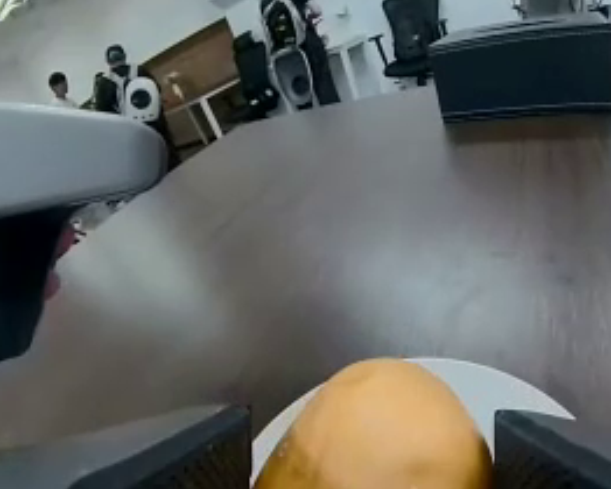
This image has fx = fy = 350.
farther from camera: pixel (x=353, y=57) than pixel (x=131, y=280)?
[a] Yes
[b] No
a
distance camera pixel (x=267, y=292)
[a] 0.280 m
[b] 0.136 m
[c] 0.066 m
a
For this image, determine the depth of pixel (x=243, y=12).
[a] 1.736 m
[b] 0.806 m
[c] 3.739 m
c
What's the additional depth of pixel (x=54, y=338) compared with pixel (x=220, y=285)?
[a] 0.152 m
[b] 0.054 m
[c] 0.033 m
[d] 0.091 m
b
